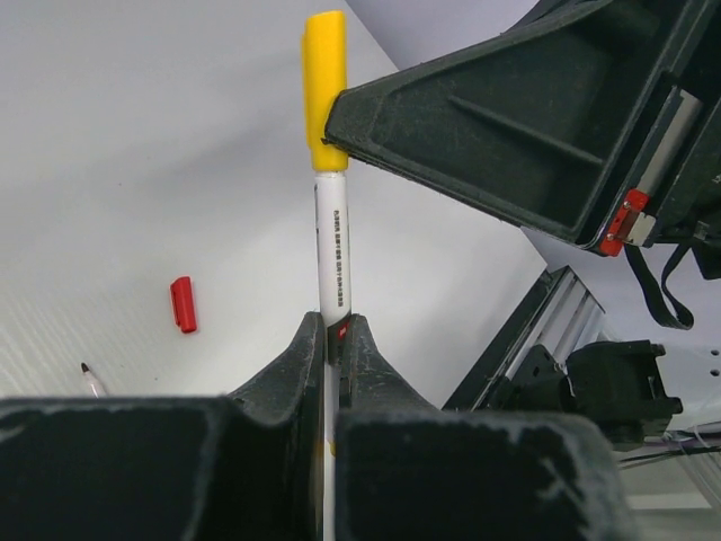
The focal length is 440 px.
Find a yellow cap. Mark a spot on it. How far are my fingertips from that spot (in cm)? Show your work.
Where the fingertips would meet: pixel (362, 329), depth ≈ 14.9 cm
Yellow cap: pixel (323, 38), depth ≈ 11.5 cm
Ahead = object depth − fingertip depth = 11.5 − 14.9 = -3.4 cm
Right of the fingertips ≈ -1.1 cm
Down from the fingertips ≈ -8.1 cm
Straight-line distance = √(ahead² + right² + down²) = √((-3.4)² + (-1.1)² + (-8.1)²) = 8.9 cm
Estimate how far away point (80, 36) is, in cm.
38.0
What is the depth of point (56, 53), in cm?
36.0
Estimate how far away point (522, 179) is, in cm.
13.2
